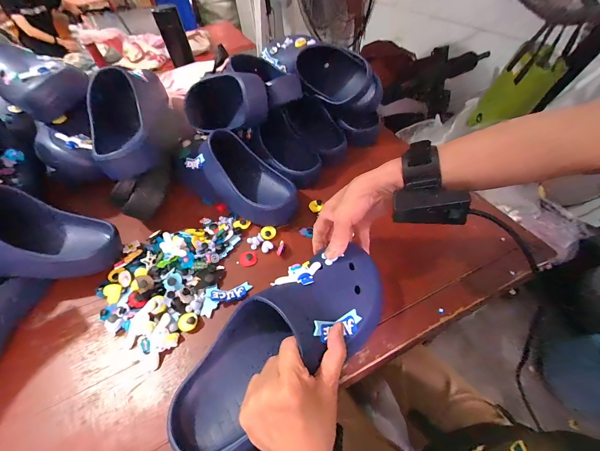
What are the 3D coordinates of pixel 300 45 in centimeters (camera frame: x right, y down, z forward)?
(0.0, -36.8, 54.4)

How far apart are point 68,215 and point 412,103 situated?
1.229 meters

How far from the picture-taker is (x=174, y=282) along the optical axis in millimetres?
370

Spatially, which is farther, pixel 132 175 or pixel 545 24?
pixel 545 24

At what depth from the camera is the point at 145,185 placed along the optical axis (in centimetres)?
43.8

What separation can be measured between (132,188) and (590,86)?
3.769 feet

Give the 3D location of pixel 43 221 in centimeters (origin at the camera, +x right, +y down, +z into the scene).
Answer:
(-37.4, -0.6, 38.7)

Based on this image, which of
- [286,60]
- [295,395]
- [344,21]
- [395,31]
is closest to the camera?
[295,395]

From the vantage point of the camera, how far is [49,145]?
0.459m

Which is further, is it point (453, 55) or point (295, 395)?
point (453, 55)

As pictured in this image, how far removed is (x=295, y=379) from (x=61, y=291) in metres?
0.393

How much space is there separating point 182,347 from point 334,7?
1.128 m

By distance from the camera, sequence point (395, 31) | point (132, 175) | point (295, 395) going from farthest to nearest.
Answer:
point (395, 31) → point (132, 175) → point (295, 395)

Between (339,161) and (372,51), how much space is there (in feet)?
3.373

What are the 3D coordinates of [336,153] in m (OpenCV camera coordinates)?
(0.073, -0.143, 0.530)

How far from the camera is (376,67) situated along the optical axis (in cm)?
126.4

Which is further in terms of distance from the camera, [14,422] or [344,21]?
[344,21]

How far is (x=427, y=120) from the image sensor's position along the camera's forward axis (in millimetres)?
1053

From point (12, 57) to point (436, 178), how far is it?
724mm

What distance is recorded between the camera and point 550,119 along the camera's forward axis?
0.220 metres

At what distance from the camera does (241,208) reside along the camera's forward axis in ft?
1.488

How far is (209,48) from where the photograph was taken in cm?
176.8

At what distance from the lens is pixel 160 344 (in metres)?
0.330
